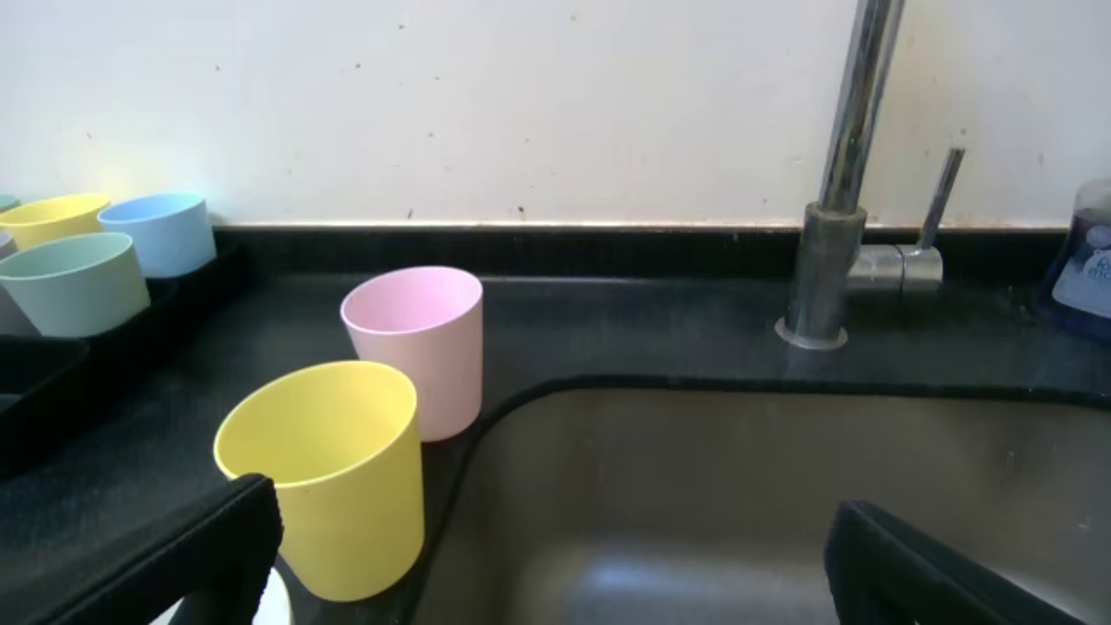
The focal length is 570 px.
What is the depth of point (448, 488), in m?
0.299
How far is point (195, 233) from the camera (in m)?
0.460
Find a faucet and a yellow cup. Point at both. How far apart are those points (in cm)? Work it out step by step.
Faucet: at (839, 266), depth ≈ 36.5 cm
Yellow cup: at (322, 433), depth ≈ 25.9 cm
Gap across the image ≈ 30.3 cm
Depth gap = 36.5 − 25.9 = 10.6 cm
Distance = √(gap across the image² + depth gap²) = √(30.3² + 10.6²) = 32.1 cm
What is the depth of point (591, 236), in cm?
47.9
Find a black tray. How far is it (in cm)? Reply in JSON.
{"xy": [66, 375], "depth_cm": 33.6}
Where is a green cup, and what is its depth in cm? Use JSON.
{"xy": [75, 285], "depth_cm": 35.7}
